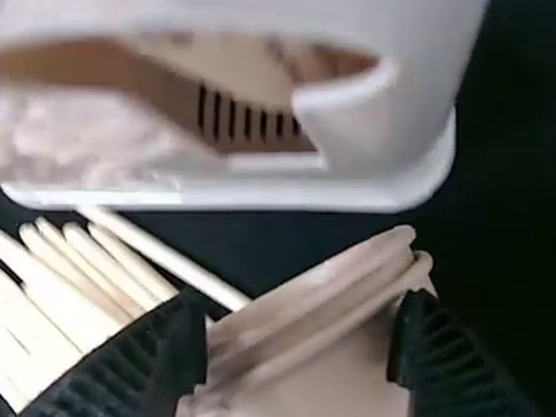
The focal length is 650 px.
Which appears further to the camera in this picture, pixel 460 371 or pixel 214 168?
pixel 214 168

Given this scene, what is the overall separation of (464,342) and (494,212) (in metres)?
0.077

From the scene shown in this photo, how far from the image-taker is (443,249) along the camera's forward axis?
0.623 feet

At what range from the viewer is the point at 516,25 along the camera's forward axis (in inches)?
7.58

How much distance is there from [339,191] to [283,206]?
0.019 m

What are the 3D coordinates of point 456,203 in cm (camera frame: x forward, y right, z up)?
(19.1, 5.2, 0.1)

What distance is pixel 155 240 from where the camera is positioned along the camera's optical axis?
209 millimetres

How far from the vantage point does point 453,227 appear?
19.0 cm

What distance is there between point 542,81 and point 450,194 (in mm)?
41

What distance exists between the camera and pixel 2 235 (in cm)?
22.1

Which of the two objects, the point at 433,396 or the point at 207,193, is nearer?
the point at 433,396

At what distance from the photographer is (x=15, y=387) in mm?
214

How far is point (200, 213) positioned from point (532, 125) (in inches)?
4.03

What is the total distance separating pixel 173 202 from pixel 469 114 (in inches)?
3.72

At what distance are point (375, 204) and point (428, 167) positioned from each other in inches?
0.74

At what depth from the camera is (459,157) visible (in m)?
0.192

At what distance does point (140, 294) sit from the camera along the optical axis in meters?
0.207

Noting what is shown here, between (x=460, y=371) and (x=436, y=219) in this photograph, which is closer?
(x=460, y=371)

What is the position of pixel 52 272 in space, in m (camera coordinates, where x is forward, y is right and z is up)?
(0.213, -0.075, -0.021)

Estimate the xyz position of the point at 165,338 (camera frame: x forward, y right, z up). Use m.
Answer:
(0.119, -0.021, -0.024)

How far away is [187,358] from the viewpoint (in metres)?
0.126
